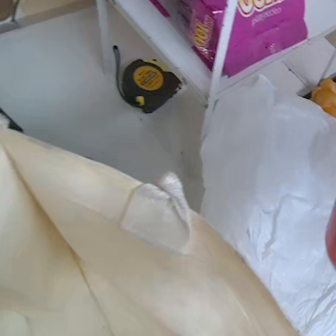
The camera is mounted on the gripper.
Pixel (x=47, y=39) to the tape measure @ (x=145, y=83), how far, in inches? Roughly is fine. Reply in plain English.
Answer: Around 7 in.
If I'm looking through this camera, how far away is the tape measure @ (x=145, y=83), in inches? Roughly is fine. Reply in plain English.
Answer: Its depth is about 22 in.
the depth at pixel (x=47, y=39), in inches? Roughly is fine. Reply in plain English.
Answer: Depth: 25 in.
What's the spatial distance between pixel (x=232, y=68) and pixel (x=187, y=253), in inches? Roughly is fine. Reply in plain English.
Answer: Roughly 9 in.
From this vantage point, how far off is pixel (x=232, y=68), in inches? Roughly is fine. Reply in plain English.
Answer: Somewhere near 15 in.
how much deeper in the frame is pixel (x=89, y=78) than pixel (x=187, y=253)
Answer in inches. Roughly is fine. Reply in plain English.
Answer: 15 in more distance.
